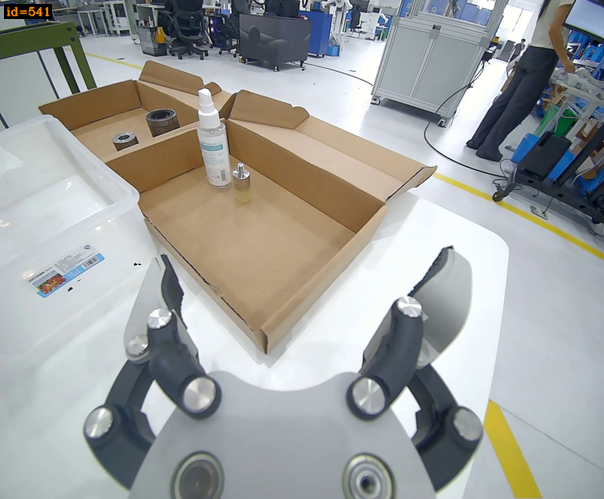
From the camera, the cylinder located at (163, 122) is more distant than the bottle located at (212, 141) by 5.7 cm.
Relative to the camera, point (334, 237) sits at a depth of 33.0 cm.
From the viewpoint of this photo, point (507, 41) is 369.1 cm away.
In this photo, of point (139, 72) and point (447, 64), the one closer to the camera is point (447, 64).
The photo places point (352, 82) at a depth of 322.6 cm.
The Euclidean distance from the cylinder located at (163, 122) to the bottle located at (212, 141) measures 13.6 cm.
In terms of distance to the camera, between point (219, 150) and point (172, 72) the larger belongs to point (172, 72).
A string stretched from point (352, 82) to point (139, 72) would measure 288.2 cm.
